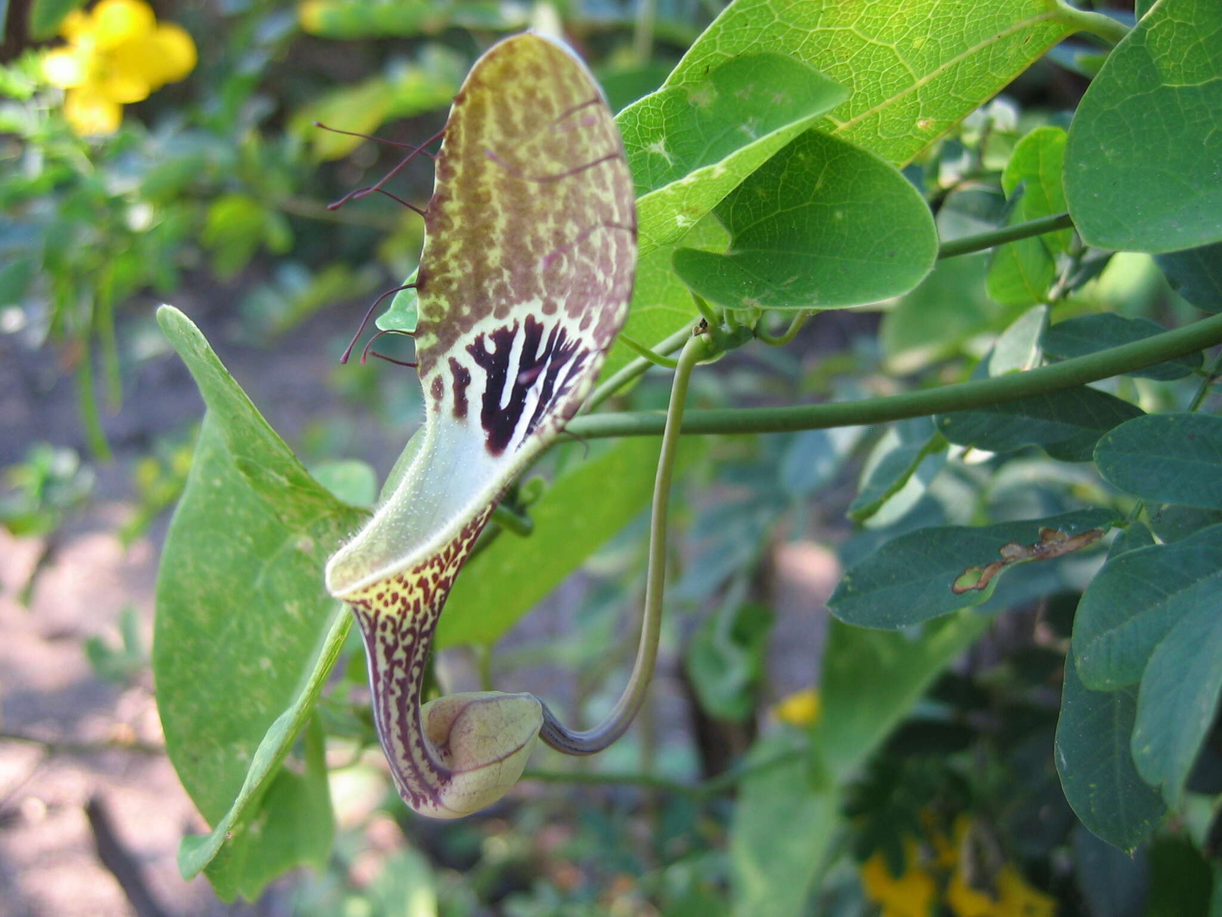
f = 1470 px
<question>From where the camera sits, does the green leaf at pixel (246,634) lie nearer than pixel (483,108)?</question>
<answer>Nope</answer>
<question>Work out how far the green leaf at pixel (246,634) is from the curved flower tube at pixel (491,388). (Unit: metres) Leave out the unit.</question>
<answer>0.046</answer>
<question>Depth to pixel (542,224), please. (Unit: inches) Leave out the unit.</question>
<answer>4.8</answer>
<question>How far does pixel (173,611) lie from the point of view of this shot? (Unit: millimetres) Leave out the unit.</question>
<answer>158</answer>
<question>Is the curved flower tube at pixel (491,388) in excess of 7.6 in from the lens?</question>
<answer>Nope</answer>
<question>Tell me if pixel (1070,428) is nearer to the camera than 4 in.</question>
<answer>Nope</answer>
